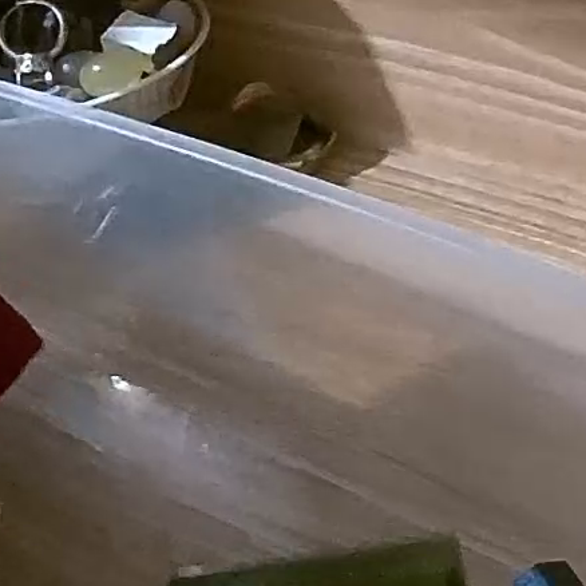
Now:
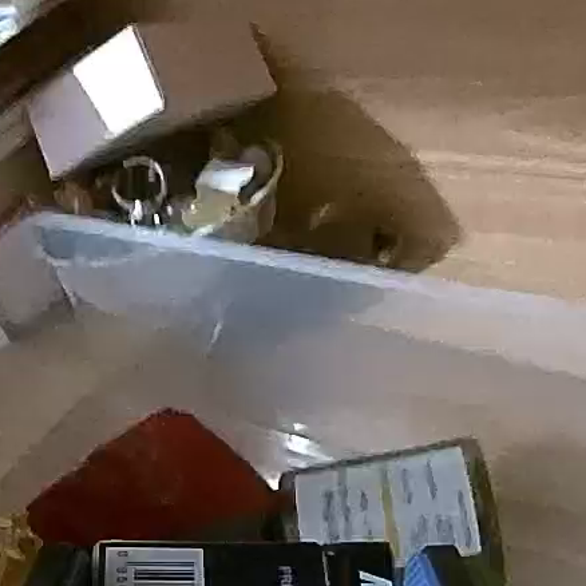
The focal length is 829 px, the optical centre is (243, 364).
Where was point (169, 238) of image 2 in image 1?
[62, 105]
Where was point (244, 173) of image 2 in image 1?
[161, 32]
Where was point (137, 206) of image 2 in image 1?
[26, 59]
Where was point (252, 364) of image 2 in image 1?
[142, 266]
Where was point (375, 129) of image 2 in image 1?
[326, 0]
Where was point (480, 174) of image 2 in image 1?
[444, 76]
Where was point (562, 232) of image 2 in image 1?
[527, 157]
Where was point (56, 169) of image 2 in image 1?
out of view
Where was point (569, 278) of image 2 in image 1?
[526, 212]
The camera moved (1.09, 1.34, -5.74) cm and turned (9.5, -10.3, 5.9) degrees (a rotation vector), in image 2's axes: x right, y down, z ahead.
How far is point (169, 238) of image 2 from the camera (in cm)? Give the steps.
Same point in image 1: (62, 105)
Lens distortion: too large to triangulate
Estimated depth ≈ 25.3 cm
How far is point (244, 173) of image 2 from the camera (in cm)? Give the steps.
Same point in image 1: (161, 32)
Lens distortion: too large to triangulate
Estimated depth ≈ 31.0 cm
